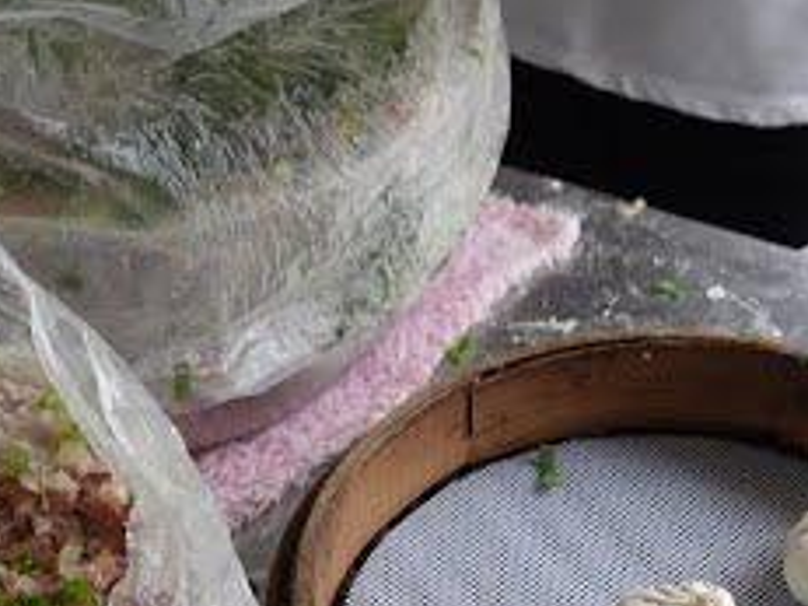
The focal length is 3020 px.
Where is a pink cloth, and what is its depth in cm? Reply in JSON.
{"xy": [393, 359], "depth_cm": 129.3}
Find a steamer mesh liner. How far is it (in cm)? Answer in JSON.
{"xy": [571, 590], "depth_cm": 117.1}
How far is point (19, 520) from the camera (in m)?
1.065
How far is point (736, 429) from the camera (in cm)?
120.4
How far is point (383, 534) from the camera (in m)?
1.174
